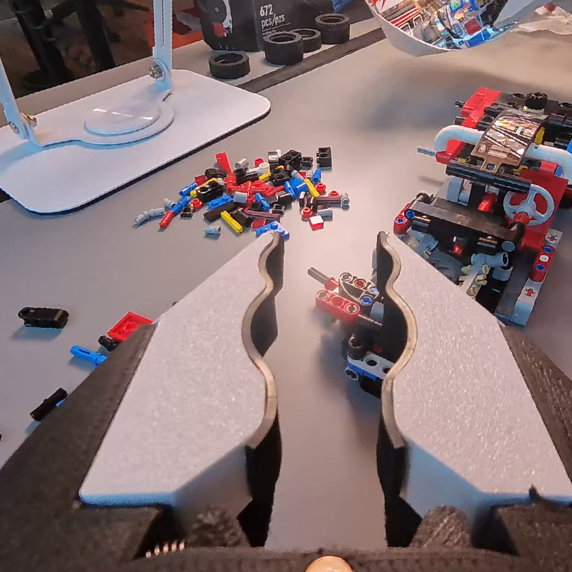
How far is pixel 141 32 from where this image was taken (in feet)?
8.70

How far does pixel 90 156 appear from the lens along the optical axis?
375 mm

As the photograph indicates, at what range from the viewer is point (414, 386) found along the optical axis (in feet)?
0.26

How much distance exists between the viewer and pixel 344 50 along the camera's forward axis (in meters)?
0.52

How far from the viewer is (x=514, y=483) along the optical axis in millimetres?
62

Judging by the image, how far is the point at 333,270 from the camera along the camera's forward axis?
0.26 meters

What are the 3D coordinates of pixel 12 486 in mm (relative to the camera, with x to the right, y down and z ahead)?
(-38, 28, 69)

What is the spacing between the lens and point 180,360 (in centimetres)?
8.8

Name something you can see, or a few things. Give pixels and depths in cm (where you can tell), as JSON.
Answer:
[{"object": "small red-and-black sub-assembly", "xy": [356, 314], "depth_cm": 20.1}, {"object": "half-built car chassis", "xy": [504, 202]}, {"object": "instruction stand", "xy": [110, 138], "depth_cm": 38.4}]

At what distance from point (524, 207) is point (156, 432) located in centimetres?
20.1

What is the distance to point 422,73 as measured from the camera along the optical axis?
45.5cm

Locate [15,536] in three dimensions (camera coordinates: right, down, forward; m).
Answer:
(-0.034, 0.032, 0.063)
